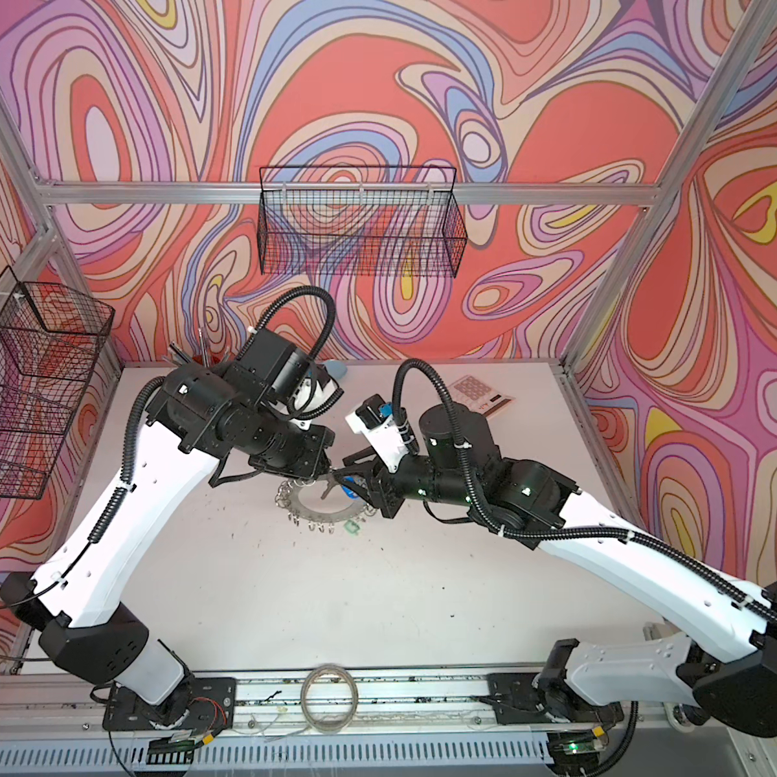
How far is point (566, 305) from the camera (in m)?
1.169
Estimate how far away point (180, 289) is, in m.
1.118
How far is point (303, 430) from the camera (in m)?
0.575
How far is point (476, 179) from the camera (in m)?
0.942
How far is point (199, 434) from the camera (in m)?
0.405
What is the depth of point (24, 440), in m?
0.766
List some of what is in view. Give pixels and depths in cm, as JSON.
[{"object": "aluminium frame post", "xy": [79, 283], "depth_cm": 105.8}]
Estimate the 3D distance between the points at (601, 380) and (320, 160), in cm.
83.1
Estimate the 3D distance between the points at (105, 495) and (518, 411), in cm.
97.4
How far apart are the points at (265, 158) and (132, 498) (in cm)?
74.8
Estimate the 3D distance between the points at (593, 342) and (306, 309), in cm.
73.0
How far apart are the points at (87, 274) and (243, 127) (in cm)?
48.6
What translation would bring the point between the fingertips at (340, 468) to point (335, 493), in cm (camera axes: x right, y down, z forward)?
-0.7, 3.6, 0.4
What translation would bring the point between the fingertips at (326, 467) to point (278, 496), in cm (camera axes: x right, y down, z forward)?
-7.3, 5.0, 5.4
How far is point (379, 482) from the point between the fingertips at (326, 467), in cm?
10.6
